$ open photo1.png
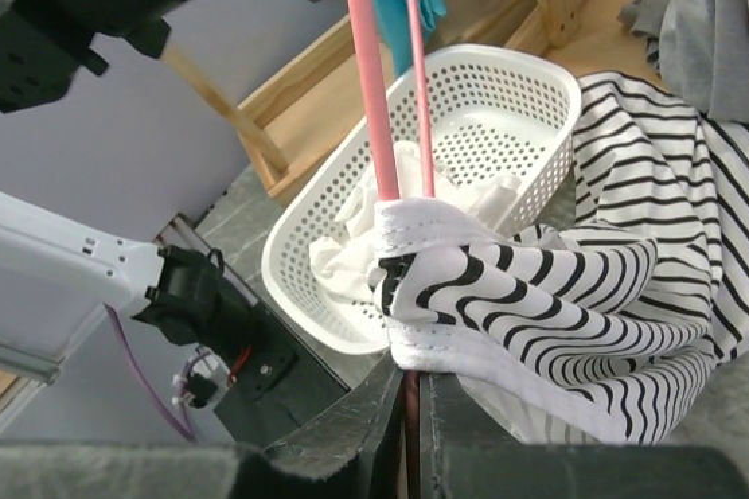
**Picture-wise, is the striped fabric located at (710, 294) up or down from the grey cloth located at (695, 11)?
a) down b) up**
a

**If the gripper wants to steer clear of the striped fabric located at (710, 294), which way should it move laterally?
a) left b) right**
a

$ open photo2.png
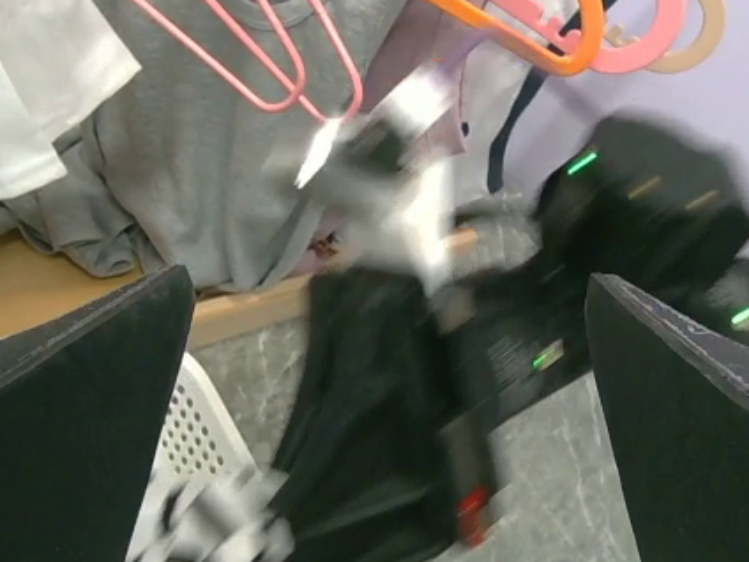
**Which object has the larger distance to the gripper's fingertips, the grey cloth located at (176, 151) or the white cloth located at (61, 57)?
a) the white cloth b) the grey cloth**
b

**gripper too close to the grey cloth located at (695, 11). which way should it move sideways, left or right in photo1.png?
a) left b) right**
a

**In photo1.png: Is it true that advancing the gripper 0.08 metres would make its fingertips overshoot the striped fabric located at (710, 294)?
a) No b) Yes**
a

